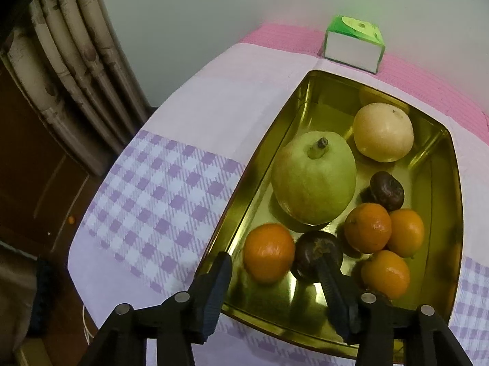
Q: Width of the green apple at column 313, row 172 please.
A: 5.7 centimetres
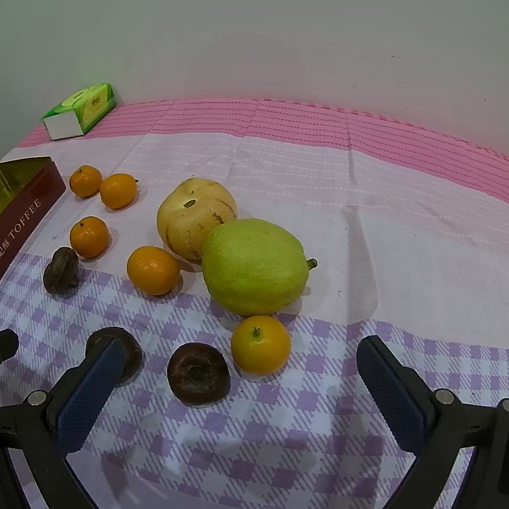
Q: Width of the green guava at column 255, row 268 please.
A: 6.6 centimetres
